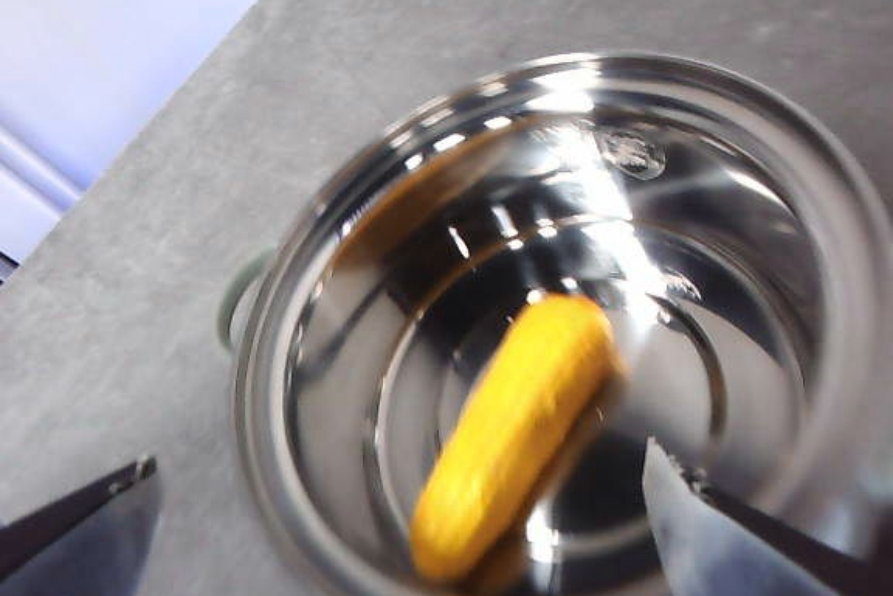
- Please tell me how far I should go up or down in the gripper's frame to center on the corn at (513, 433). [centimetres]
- Down by 6.3 cm
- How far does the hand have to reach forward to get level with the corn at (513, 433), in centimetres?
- About 13.0 cm
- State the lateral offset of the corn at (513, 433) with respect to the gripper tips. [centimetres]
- Right by 4.2 cm
